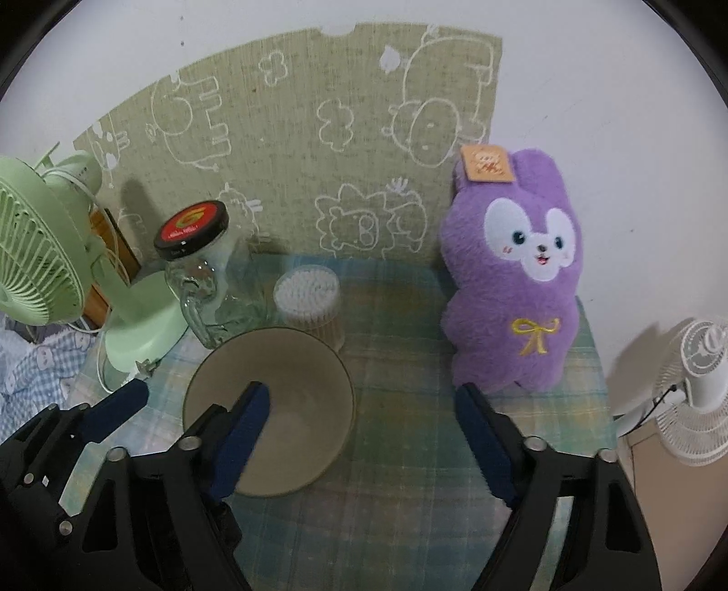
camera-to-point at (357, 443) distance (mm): 213
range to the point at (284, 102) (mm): 201
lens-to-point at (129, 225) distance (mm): 333
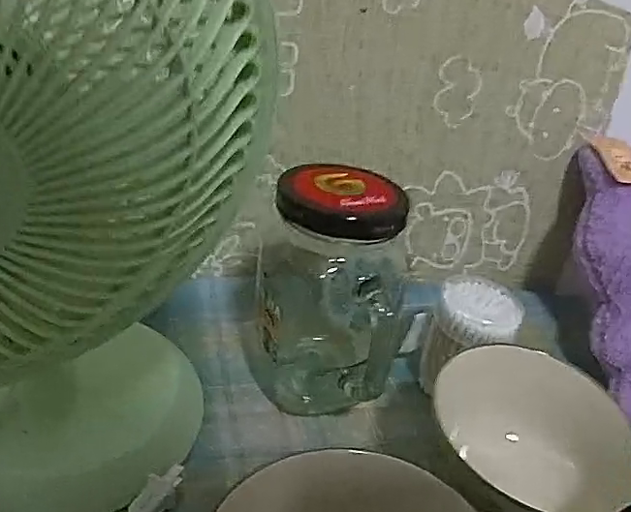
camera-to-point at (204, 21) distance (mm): 155
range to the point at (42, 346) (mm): 182
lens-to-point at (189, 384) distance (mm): 354
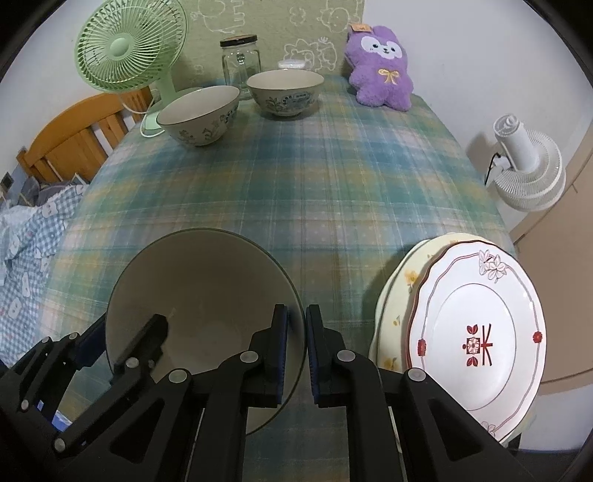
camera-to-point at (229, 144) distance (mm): 296
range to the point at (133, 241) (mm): 220
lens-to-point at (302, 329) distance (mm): 109
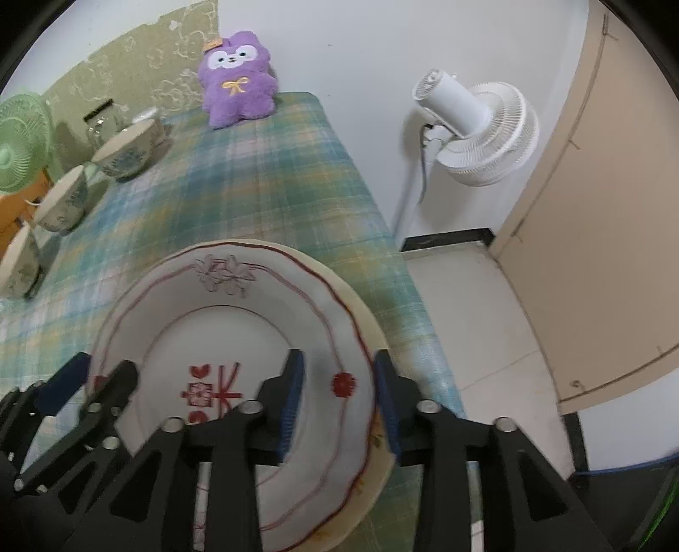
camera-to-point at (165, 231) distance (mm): 228
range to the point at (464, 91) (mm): 354
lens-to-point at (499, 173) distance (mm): 405
